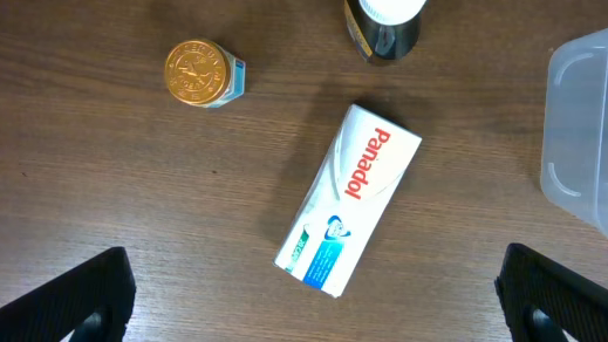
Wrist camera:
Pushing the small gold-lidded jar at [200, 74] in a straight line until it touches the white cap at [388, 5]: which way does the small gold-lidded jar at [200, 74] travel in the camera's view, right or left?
right

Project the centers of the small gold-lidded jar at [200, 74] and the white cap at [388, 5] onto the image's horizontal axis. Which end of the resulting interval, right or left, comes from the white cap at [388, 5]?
right

